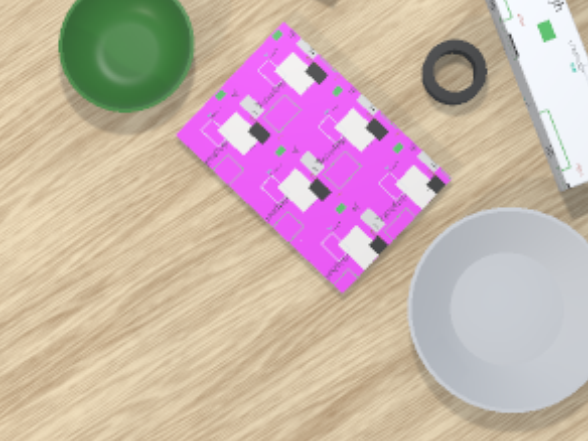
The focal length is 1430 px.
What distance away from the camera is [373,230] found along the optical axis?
1.084 metres

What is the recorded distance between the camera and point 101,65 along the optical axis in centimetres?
110.0

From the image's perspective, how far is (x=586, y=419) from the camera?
1085 mm

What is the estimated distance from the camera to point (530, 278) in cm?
108.6

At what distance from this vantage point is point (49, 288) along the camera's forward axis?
3.601 ft

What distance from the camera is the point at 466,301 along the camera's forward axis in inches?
42.78

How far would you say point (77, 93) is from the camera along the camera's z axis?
3.622ft
